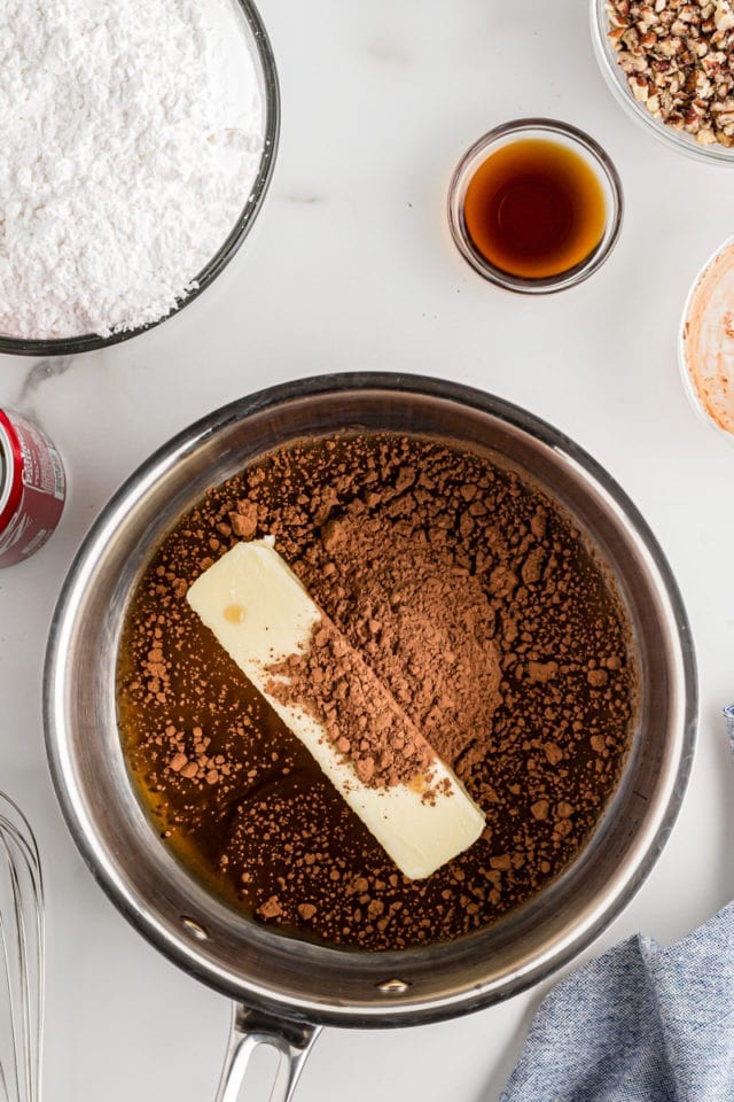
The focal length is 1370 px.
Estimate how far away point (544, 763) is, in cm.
45.1
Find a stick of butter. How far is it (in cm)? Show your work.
Pixel: (286, 631)
Opposite edges: (215, 563), (446, 861)
Size in the image = sqrt((446 - 215)**2 + (861 - 563)**2) = 377 px
Real size ~ 12.2 cm
Distance from the camera = focal length * real size / size in the image = 1370 * 12.2 / 377 = 44.3 cm
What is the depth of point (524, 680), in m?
0.449
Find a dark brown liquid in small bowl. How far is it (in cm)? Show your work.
Pixel: (535, 209)
Opposite edges: (465, 199), (606, 220)
Size in the image = sqrt((606 - 465)**2 + (220 - 199)**2) = 143 px
Real size ~ 4.9 cm
Distance from the camera = focal length * real size / size in the image = 1370 * 4.9 / 143 = 46.9 cm
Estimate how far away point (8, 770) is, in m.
0.474
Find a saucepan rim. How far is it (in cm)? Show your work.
Pixel: (186, 946)
Opposite edges: (319, 377), (401, 1024)
Size in the image = sqrt((401 - 319)**2 + (1024 - 377)**2) = 652 px
Real size ~ 20.5 cm
Distance from the camera = focal length * real size / size in the image = 1370 * 20.5 / 652 = 43.1 cm
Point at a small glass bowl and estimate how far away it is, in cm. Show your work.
Pixel: (561, 139)
Opposite edges: (515, 290), (556, 123)
Size in the image = sqrt((556 - 515)**2 + (290 - 123)**2) = 172 px
Real size ~ 5.8 cm
Distance from the camera = focal length * real size / size in the image = 1370 * 5.8 / 172 = 46.2 cm
